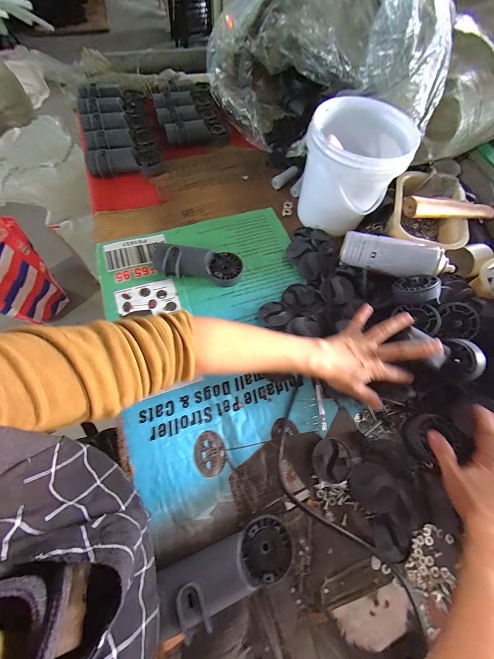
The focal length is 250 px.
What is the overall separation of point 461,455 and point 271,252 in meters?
0.448

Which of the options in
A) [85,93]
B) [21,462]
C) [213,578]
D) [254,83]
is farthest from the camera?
[254,83]

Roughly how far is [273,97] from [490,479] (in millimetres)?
1021

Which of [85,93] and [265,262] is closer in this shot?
[265,262]

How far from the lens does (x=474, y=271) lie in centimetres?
46.8

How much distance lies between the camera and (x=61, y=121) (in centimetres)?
79.6

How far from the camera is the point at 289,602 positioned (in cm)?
29.8

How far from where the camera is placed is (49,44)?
1.411 meters

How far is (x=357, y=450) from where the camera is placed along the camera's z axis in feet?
1.193

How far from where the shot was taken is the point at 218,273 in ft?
1.474

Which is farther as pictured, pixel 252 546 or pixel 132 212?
pixel 132 212

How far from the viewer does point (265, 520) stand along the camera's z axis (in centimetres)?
31.2

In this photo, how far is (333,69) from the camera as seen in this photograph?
559 mm

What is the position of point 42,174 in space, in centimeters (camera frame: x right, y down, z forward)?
(-66.4, -50.2, 80.2)

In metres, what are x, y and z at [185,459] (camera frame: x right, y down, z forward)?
(-0.086, 0.182, 0.345)

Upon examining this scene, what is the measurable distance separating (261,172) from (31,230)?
1.039 metres

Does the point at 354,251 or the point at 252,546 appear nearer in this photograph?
the point at 252,546

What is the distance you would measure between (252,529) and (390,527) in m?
0.179

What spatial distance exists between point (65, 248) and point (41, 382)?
1.208 meters

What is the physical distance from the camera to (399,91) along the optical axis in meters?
0.439

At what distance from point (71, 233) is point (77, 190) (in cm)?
23.1

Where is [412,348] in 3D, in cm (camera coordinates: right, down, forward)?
(23.1, 2.6, 34.4)

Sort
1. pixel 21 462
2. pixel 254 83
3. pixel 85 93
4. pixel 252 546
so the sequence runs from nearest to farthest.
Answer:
pixel 21 462 → pixel 252 546 → pixel 85 93 → pixel 254 83
